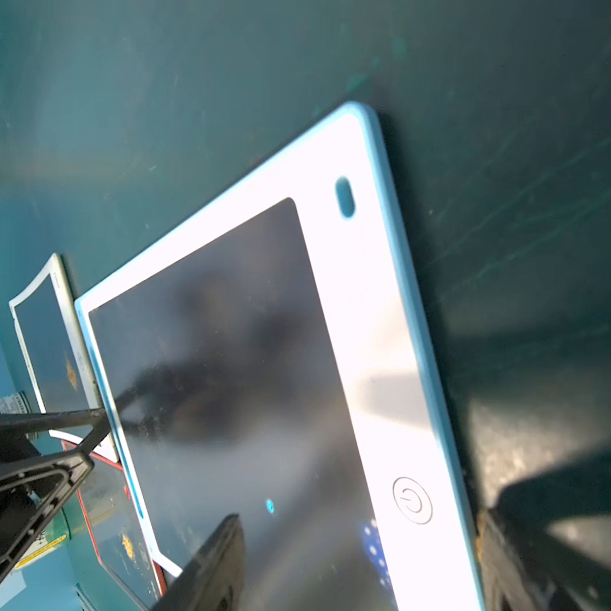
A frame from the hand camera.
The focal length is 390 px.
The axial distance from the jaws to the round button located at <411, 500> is 13 mm.
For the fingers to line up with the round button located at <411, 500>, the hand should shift 16 mm right.
